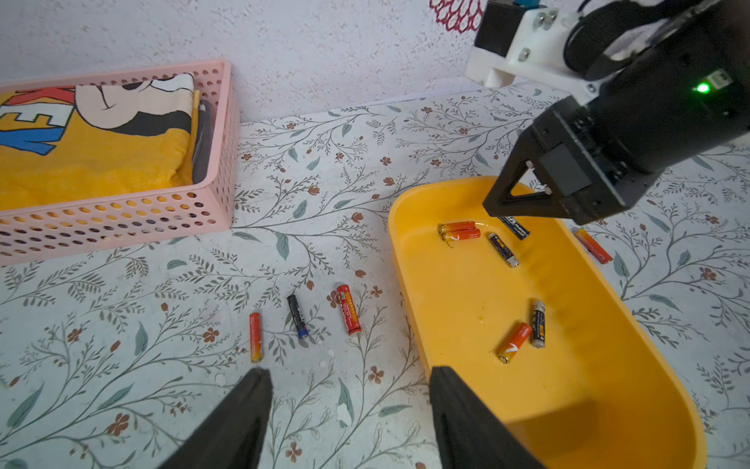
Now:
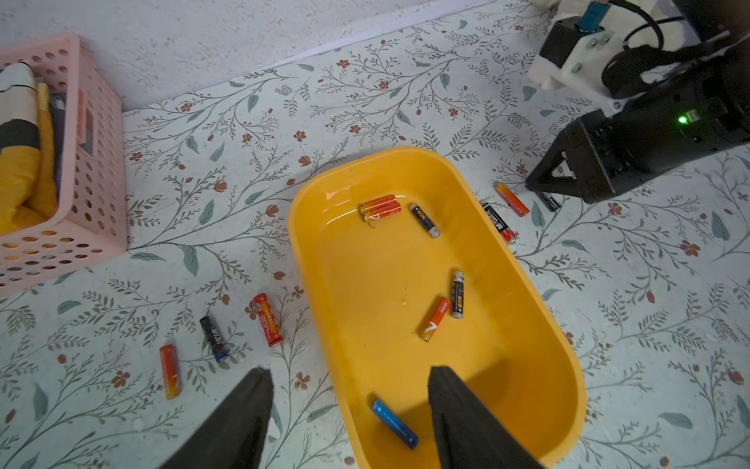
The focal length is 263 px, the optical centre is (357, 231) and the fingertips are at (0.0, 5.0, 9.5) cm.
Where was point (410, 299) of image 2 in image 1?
[487, 319]
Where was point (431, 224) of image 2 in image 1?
[510, 253]
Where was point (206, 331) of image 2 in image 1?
[293, 307]
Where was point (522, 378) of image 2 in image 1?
[612, 423]
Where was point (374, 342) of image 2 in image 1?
[451, 352]
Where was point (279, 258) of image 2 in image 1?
[361, 258]
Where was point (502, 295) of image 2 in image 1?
[592, 329]
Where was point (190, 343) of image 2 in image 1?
[275, 316]
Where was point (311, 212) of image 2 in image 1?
[403, 220]
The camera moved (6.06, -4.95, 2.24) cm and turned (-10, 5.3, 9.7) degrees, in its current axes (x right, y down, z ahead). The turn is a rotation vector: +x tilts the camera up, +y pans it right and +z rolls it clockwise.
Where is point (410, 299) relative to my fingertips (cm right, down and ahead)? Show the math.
In image 1: (487, 319)
Lens distortion: small
Corrected for the turn = (487, 319) rotated by (10, -5.3, -9.7) degrees = (462, 249)
Disparity in x = 462 - 410 = 52 px
Pixels from centre = 462 - 357 = 105 px
Depth = (focal length · move right - pixels from centre · move ahead) / disparity = (263 · 6.06 - 105 · 2.24) / 52 = (1593.78 - 235.2) / 52 = 1358.58 / 52 = 26.1 cm
Right of the camera ≈ 5.2 cm
Down from the camera ≈ 6.4 cm
Offset = (right, down, depth) - fingertips = (5.2, 6.4, 26.1) - (0.0, 5.0, 9.5) = (5.2, 1.4, 16.6) cm
Would the fingertips close on that exact spot? no
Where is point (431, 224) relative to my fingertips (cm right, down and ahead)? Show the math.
In image 1: (510, 253)
Lens distortion: small
Corrected for the turn = (510, 253) rotated by (10, -5.3, -9.7) degrees = (478, 184)
Disparity in x = 478 - 431 = 47 px
Pixels from centre = 478 - 357 = 121 px
Depth = (focal length · move right - pixels from centre · move ahead) / disparity = (263 · 6.06 - 121 · 2.24) / 47 = (1593.78 - 271.04) / 47 = 1322.74 / 47 = 28.1 cm
Right of the camera = (x - centre x) · depth / focal length = (431 - 357) · 28.1 / 263 = 7.9 cm
Down from the camera = (y - centre y) · depth / focal length = (224 - 231) · 28.1 / 263 = -0.7 cm
Offset = (right, down, depth) - fingertips = (7.9, -0.7, 28.1) - (0.0, 5.0, 9.5) = (7.9, -5.7, 18.6) cm
Would the fingertips close on that exact spot? no
